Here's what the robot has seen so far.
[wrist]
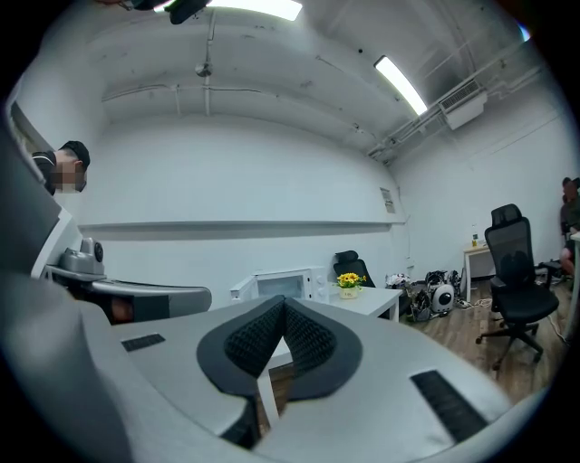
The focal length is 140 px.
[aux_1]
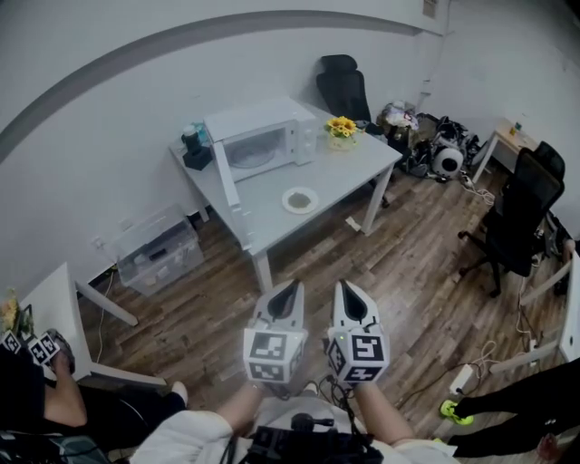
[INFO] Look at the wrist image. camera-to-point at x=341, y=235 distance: 191.6cm.
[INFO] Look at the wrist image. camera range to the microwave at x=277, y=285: 102.2cm.
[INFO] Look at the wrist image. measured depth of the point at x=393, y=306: 72.2cm.
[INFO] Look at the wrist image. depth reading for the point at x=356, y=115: 183.3cm.
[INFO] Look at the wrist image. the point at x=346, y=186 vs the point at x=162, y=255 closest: The point at x=162, y=255.
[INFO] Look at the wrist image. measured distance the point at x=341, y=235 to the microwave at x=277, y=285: 129.3cm.
